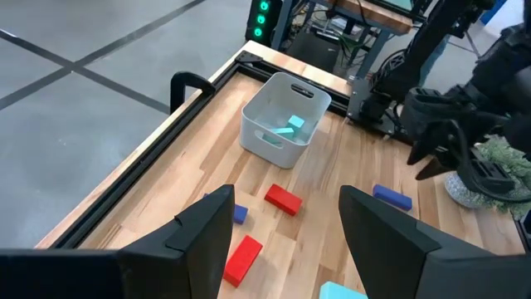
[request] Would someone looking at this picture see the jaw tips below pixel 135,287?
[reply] No
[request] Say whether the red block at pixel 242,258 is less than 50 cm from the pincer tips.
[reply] Yes
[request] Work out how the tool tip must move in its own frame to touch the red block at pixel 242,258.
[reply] Left by 4.5 cm, down by 20.9 cm and forward by 20.1 cm
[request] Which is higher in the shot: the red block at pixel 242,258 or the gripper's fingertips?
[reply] The gripper's fingertips
